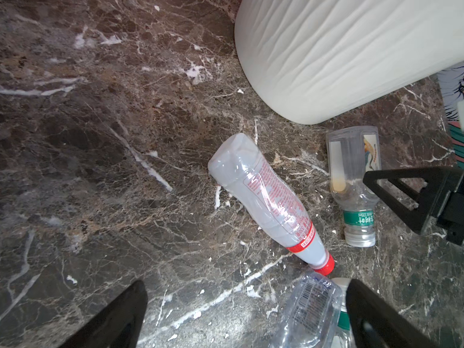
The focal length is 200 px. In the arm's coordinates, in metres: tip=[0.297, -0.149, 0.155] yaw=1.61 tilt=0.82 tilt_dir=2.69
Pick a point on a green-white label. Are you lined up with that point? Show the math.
Green-white label: pixel (359, 219)
Where the gripper would land, going straight down: (186, 255)
Error right in the picture ≈ 0.233 m
Error up in the picture ≈ 0.037 m
Picture right, in the arm's axes = (cos(yaw), sin(yaw)) = (cos(1.61), sin(1.61)) = (-0.039, 0.999)
Picture up, in the arm's axes = (-sin(yaw), cos(yaw)) = (-0.999, -0.039)
Move = error right · picture right + error up · picture up = 0.233 · (-0.039, 0.999) + 0.037 · (-0.999, -0.039) = (-0.046, 0.231) m
New position = tip + move = (0.297, -0.149) + (-0.046, 0.231) = (0.251, 0.082) m
Distance to move = √((-0.046)² + 0.231²) = 0.236 m
Lined up (within 0.02 m)? 0.236 ≥ 0.02, so no
